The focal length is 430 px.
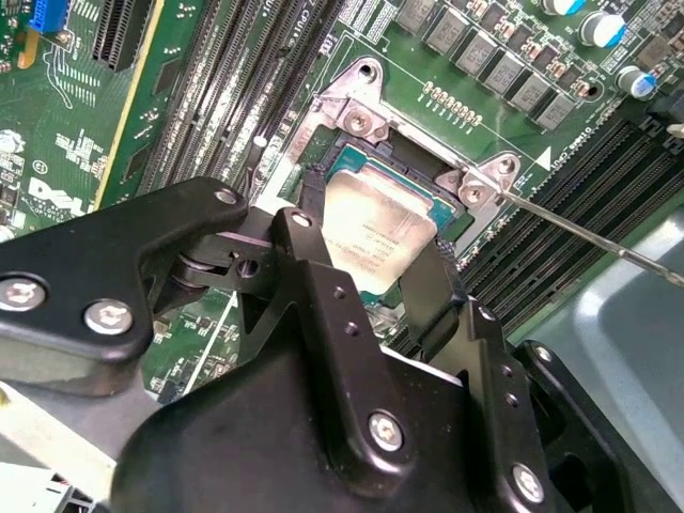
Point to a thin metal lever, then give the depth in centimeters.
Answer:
(599, 238), 15.2 centimeters

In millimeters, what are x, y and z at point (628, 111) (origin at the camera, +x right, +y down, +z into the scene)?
(90, -44, 130)

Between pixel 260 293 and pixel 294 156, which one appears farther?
pixel 294 156

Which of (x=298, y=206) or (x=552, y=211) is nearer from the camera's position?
(x=298, y=206)

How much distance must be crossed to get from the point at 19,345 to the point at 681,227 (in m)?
0.190

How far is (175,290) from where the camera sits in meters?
0.099

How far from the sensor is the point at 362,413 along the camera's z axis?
6.2 centimetres

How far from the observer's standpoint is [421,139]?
13.3 cm

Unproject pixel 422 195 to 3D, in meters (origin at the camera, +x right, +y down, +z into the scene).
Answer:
(0.028, -0.020, 0.146)

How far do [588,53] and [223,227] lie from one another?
115mm

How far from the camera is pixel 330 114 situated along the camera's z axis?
0.134m

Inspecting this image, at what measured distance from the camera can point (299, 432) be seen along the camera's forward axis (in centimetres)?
6.2

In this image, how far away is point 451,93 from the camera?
5.12 inches

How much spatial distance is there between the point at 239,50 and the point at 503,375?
0.113 m

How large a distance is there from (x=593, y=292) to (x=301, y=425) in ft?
0.490

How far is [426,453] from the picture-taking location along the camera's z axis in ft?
0.231

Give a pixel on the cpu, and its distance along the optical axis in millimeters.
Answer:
(384, 224), 148 millimeters

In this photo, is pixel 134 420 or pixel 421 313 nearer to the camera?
pixel 134 420

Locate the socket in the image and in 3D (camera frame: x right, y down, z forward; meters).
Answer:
[353,112], at (0.004, -0.043, 0.128)

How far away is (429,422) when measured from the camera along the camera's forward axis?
0.077 meters
